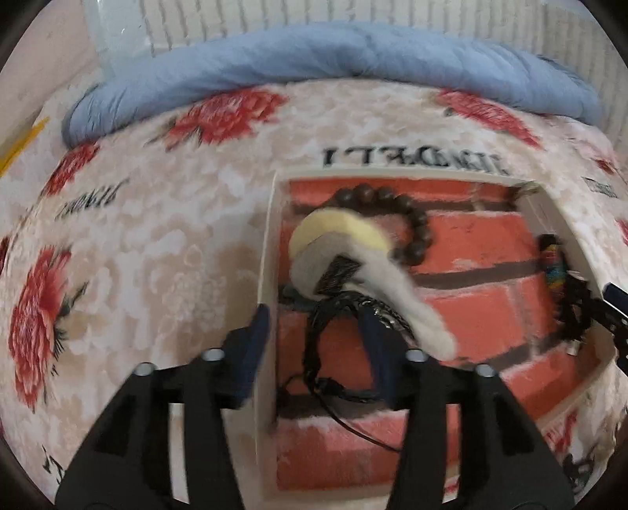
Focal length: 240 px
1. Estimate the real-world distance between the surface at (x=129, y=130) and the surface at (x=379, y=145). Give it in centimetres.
roughly 64.8 centimetres
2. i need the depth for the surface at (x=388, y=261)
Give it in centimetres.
About 13.2 centimetres from the camera.
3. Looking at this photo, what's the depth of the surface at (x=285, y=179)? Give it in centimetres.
Approximately 21.0 centimetres.
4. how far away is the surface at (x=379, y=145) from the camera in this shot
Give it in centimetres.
That's 28.3 centimetres.
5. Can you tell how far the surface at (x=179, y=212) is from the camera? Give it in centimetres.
About 23.3 centimetres.
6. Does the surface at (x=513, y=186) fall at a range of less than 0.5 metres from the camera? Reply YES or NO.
YES
